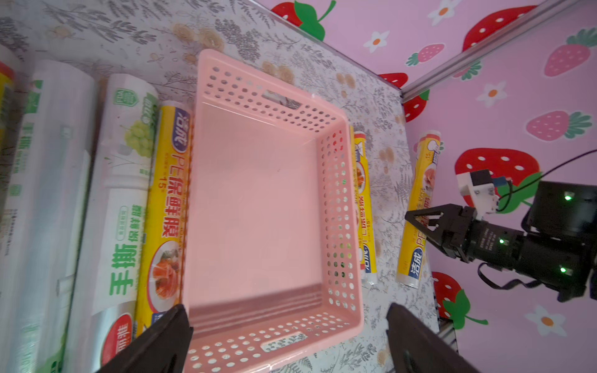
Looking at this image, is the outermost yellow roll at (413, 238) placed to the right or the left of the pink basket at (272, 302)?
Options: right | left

right

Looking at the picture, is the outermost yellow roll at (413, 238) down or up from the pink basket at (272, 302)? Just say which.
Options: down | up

up

